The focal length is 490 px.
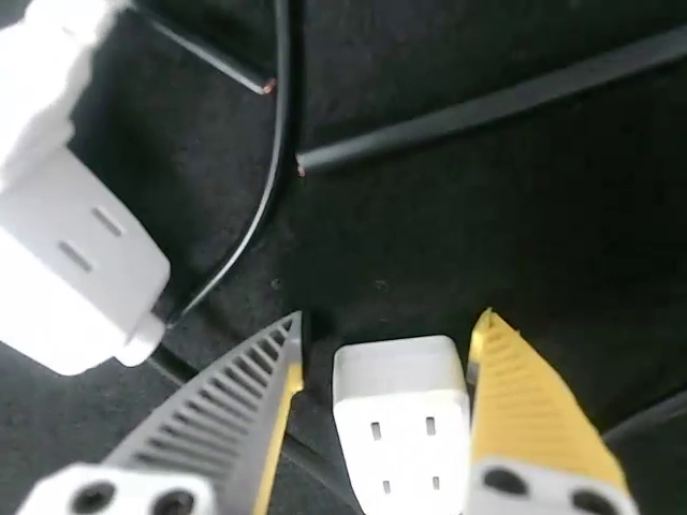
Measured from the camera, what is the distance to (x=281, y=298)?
0.110m

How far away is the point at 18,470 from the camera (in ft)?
0.479

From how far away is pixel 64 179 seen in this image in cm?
8.9

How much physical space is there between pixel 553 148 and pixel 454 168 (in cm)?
1.8

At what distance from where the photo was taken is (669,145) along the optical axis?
89 millimetres

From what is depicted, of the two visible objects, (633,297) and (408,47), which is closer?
(408,47)

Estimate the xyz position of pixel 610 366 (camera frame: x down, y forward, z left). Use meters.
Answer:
(0.028, 0.119, -0.067)

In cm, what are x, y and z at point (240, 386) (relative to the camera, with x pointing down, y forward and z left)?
(2.7, 9.6, 1.8)

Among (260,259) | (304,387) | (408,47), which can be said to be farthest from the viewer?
(304,387)

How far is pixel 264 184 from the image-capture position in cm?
9.5

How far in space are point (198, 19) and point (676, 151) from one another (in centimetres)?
8.8

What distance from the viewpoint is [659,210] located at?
9.6cm

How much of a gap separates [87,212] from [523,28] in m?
0.083

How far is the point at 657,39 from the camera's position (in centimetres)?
8.0

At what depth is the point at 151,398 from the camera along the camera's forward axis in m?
0.128

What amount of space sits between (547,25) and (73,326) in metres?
0.096

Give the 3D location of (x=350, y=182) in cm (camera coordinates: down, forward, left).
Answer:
(-1.3, 9.4, -0.4)

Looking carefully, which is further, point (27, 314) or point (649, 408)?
point (649, 408)

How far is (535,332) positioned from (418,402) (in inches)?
1.29

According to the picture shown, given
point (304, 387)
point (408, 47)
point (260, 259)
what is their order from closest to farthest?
point (408, 47)
point (260, 259)
point (304, 387)

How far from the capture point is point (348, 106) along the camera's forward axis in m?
0.087

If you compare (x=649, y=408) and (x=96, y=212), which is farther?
(x=649, y=408)

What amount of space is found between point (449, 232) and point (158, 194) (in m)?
0.059
